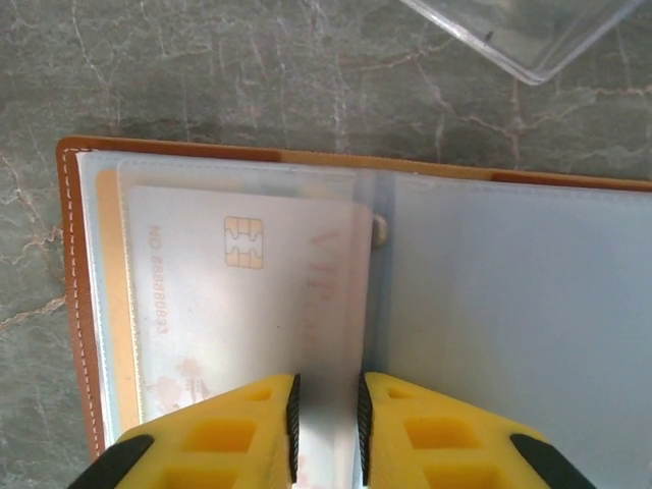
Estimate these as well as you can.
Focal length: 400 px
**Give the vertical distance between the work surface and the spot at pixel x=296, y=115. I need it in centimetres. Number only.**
0.0

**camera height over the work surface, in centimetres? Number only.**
8.5

